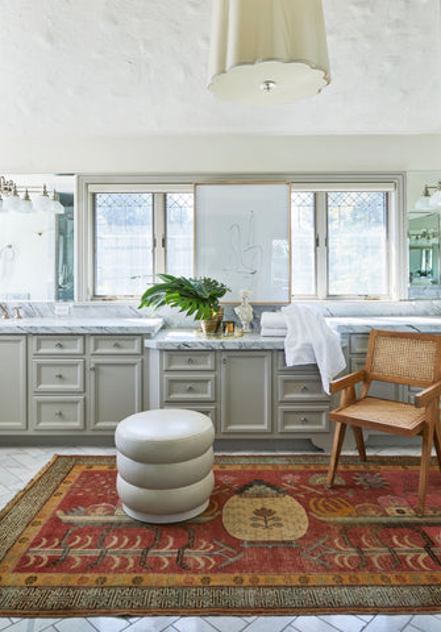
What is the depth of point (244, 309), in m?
3.666
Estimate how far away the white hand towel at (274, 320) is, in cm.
327.7
